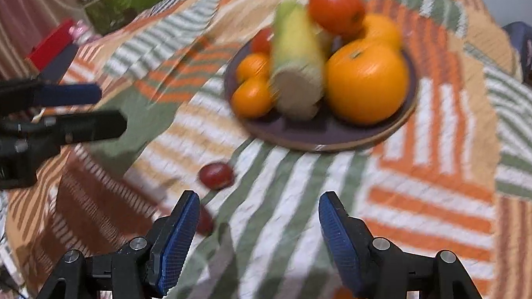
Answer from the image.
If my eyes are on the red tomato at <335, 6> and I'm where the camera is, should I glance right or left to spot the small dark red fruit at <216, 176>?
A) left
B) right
A)
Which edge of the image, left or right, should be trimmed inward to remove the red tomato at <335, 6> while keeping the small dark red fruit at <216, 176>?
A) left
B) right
B)
